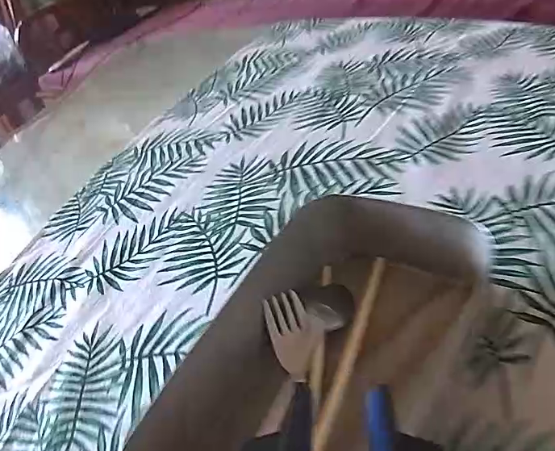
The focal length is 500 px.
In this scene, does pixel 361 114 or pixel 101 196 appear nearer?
pixel 361 114

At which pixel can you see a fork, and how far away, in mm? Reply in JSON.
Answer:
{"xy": [291, 331], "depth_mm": 285}

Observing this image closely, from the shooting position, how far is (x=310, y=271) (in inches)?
12.49

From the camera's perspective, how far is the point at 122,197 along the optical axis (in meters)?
0.500

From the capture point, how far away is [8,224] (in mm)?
559

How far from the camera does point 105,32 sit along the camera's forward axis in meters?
1.691

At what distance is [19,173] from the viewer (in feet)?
2.202

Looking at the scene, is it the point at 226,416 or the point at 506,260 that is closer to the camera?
the point at 226,416

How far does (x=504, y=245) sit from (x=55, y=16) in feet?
5.979

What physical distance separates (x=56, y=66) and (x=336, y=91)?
134.0 cm

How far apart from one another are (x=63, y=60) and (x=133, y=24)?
0.306 m

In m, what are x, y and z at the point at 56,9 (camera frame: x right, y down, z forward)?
(-0.841, -0.819, 1.612)

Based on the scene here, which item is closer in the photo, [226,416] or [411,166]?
[226,416]

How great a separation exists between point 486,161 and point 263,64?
37.9cm

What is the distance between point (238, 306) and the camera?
0.888ft

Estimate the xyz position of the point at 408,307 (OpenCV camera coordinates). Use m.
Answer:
(0.078, 0.049, 0.288)

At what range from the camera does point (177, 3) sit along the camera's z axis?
5.723 feet

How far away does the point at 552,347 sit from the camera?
23.9cm
